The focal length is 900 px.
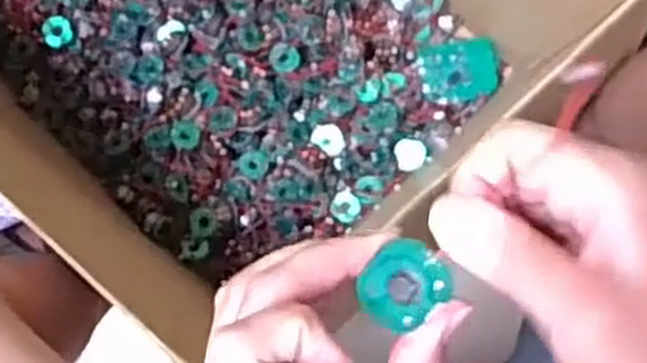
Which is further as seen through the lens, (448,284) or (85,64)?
(85,64)

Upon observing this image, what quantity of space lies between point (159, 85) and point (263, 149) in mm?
136

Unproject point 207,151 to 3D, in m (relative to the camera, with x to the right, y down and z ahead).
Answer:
(-0.130, -0.033, 1.001)

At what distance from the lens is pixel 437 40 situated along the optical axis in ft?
3.573

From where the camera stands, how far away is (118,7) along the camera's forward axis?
1.023 metres

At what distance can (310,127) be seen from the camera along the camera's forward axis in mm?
1029

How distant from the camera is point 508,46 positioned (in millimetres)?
1035

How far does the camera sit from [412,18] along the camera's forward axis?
1064 millimetres

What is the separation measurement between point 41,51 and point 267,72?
10.16 inches

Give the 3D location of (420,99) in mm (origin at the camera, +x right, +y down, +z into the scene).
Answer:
(109, -94, 1059)

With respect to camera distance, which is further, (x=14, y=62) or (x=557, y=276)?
(x=14, y=62)

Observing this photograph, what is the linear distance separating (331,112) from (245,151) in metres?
0.108

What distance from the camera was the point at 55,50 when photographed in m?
1.003

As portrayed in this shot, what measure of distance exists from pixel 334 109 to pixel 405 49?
0.360 feet

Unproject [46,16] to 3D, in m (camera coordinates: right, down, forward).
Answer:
(-0.314, -0.189, 1.007)

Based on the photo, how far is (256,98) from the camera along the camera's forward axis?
1013mm

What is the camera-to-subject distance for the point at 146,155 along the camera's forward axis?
0.984 metres

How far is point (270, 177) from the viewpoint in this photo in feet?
3.321

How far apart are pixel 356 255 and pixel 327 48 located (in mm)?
734

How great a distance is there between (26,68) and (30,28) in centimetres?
4.6

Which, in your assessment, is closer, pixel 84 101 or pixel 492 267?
pixel 492 267
